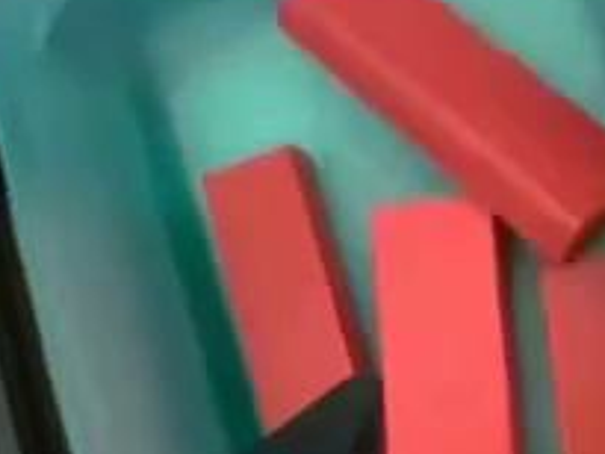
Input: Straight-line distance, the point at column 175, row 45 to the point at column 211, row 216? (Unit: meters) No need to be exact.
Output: Around 0.05 m, point to point.
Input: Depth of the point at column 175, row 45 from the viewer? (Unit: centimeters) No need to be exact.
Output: 26 cm from the camera.
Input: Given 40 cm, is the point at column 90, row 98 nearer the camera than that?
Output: Yes.
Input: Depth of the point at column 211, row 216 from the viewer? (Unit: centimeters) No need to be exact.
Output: 25 cm or so.
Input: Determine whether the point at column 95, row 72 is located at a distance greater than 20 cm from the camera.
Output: Yes.
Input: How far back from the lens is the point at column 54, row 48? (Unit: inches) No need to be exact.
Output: It's 9 in away.
